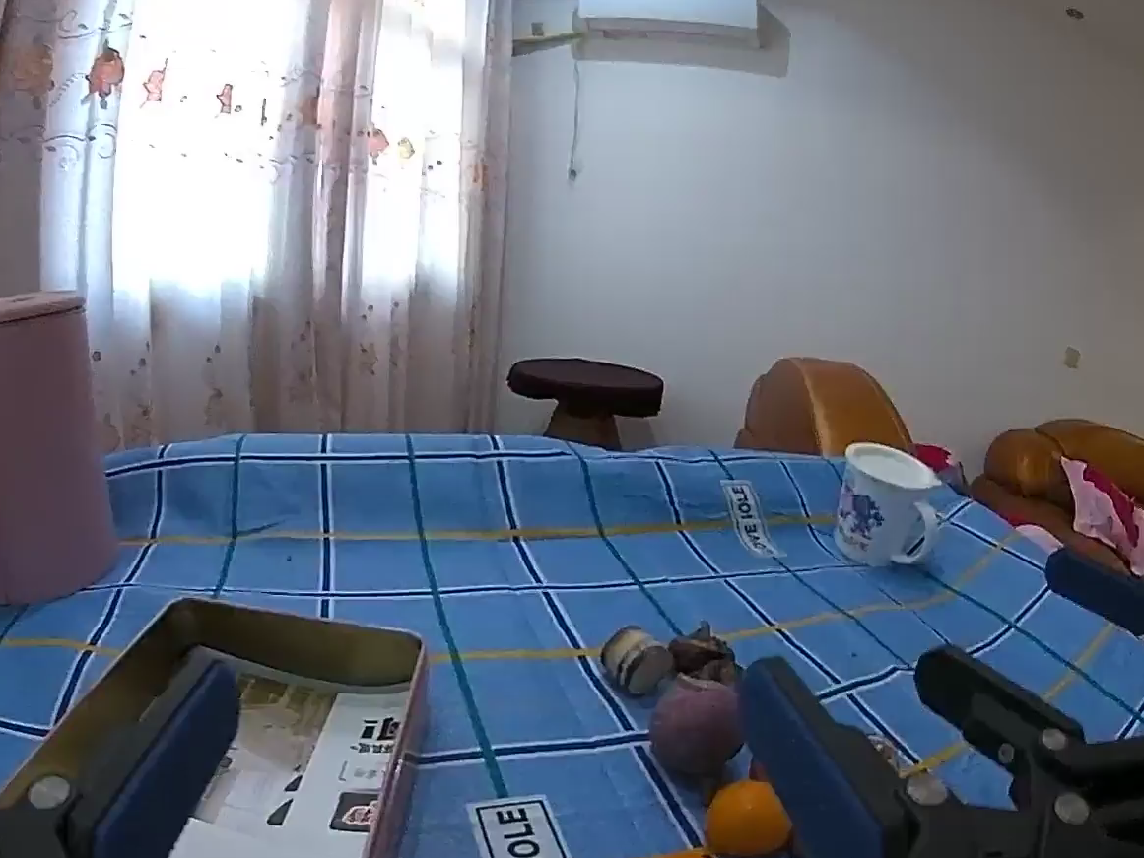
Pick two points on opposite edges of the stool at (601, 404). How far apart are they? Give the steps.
Physical size: about 57.2 cm
Edges: (508, 385), (655, 415)
Size in pixels = sqrt((655 - 508)^2 + (415 - 385)^2) = 150 px
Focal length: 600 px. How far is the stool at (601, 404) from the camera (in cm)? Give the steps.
Distance = focal length * physical size / size in pixels = 600 * 57.2 / 150 = 228.8 cm
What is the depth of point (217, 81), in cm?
100.1
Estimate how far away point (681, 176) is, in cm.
226.8
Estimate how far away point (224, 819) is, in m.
0.222
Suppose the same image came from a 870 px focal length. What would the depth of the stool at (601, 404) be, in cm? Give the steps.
Distance = focal length * physical size / size in pixels = 870 * 57.2 / 150 = 331.8 cm
